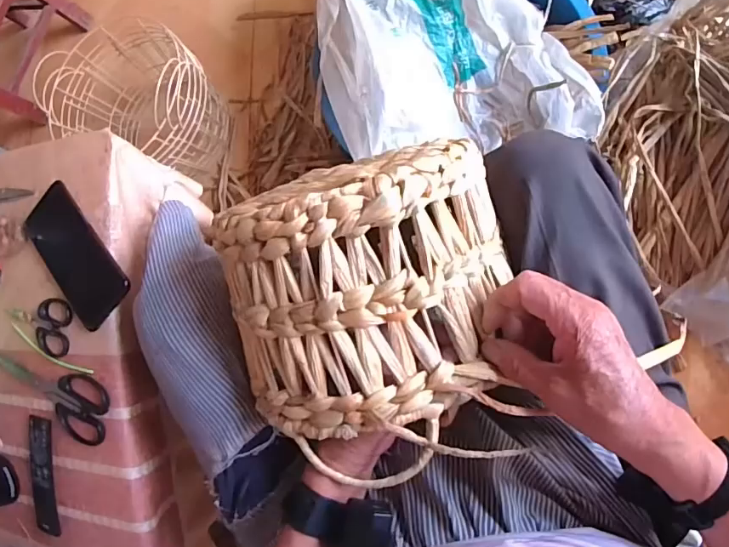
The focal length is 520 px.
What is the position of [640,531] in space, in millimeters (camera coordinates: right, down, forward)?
(221, 216, 347)

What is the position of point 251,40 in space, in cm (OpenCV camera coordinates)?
(-22.6, -45.5, 93.7)

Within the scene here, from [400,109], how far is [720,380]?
29.43 inches

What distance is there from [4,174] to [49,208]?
0.10 metres

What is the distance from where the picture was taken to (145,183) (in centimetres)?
56.3

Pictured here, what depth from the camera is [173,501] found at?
568mm

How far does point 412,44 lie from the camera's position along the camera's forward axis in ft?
2.24

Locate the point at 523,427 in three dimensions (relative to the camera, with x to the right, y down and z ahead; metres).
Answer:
(0.133, 0.133, 0.417)

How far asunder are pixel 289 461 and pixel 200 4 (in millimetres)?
956

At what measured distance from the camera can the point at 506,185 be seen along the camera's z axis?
40.8 centimetres

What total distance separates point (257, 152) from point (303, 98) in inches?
5.06

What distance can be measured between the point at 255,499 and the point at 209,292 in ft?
0.62

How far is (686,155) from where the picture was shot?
70.7 cm

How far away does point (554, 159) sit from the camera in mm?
403

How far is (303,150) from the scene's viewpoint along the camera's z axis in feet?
2.90

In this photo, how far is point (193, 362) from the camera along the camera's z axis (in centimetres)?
42.9

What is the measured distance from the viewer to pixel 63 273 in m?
0.50

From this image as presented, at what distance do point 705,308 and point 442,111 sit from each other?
20.05 inches
